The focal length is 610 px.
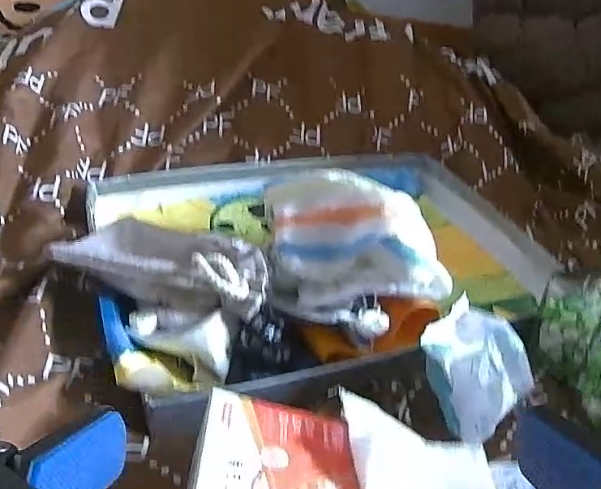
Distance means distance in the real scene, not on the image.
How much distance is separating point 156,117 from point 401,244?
33.5cm

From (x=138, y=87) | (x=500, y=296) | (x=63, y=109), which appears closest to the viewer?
(x=500, y=296)

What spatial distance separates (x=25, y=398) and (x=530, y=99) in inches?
30.07

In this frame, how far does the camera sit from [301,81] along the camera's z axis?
2.204 feet

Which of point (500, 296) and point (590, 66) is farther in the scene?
point (590, 66)

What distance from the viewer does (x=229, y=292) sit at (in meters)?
0.35

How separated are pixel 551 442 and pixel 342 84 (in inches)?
23.94

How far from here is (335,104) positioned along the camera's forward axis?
0.66m

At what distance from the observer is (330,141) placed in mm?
637

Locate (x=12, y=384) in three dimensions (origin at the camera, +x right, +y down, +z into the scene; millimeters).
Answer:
(-154, 73, 291)

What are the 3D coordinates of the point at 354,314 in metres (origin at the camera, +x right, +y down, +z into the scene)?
(0.035, 0.045, 0.385)

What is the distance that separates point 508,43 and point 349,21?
24.8 centimetres

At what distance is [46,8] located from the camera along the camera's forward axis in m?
0.92

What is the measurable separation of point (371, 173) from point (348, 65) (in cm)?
16.3

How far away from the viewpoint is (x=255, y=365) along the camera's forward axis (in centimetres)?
37.8

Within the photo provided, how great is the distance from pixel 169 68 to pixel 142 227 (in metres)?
0.27

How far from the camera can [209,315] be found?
14.70 inches

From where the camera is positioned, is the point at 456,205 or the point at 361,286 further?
the point at 456,205

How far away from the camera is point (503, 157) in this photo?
659mm

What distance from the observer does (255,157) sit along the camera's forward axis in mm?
599

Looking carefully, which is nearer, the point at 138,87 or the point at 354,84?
the point at 138,87

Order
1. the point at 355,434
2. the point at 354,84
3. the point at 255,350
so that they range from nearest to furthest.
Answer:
the point at 355,434, the point at 255,350, the point at 354,84

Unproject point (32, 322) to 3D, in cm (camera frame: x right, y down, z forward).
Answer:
(-16.4, 4.6, 34.2)
